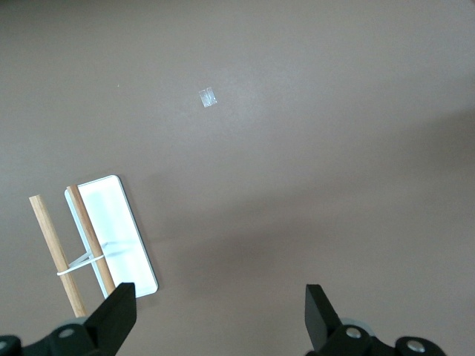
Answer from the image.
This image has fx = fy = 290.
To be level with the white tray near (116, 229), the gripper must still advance 37.7 centimetres.
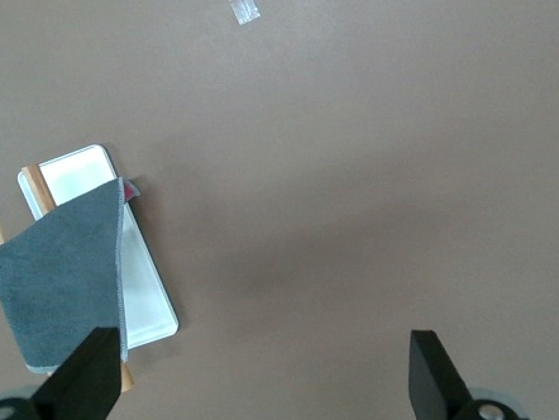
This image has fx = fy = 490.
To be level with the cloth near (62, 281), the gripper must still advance 28.1 centimetres.
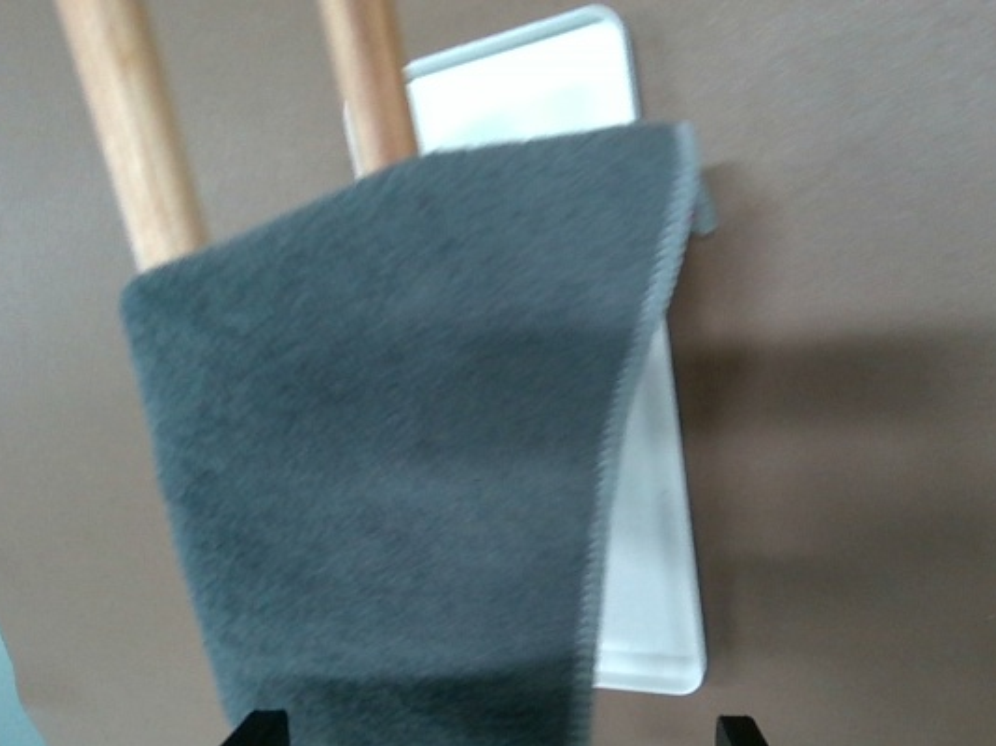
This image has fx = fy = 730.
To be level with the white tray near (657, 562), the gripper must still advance 10.9 centimetres.
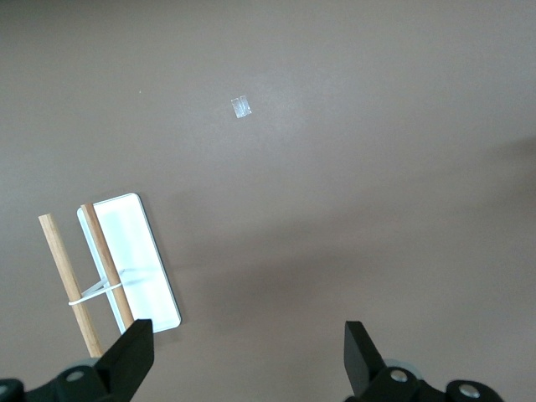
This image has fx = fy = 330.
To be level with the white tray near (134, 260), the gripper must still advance 37.7 centimetres.
